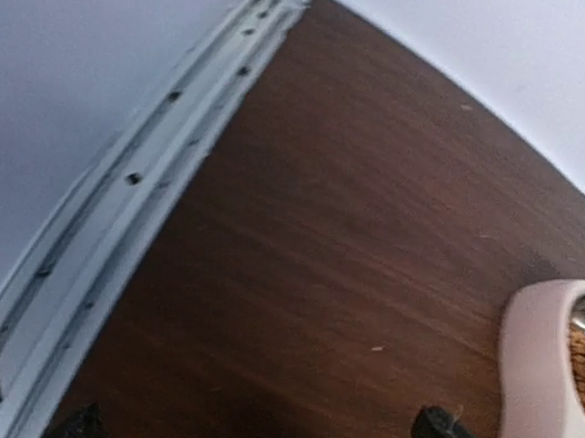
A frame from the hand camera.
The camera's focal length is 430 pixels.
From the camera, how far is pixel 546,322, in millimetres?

287 mm

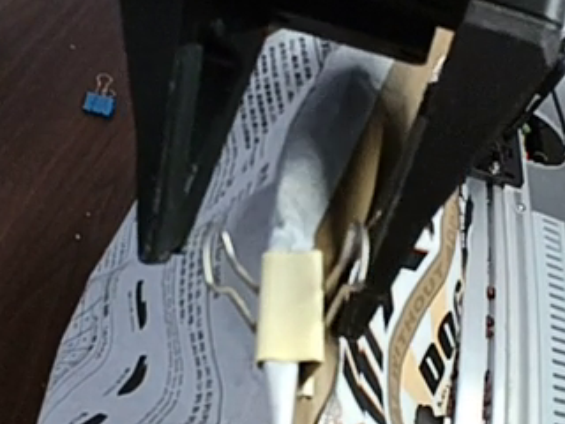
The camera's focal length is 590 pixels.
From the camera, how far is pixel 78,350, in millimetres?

215 mm

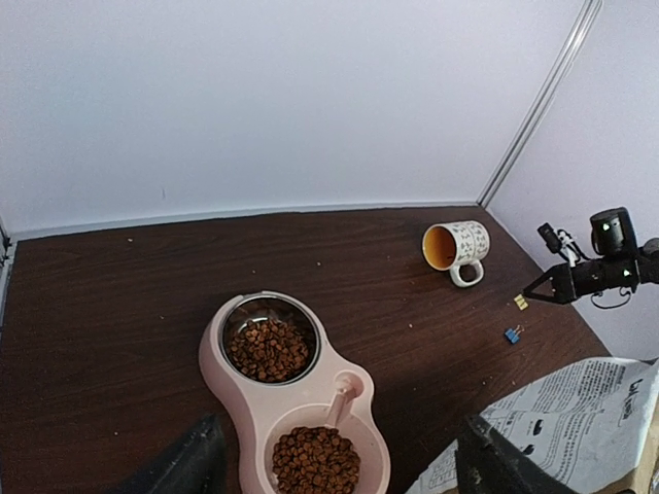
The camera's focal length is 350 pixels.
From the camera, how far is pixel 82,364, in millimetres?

319 mm

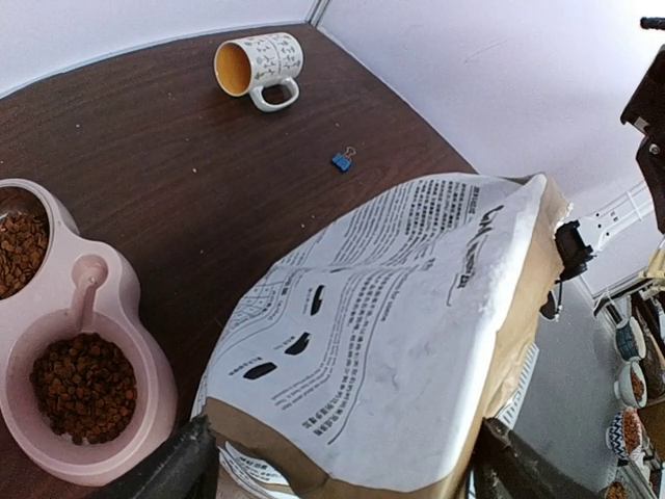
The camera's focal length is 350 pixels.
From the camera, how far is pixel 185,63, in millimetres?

473 mm

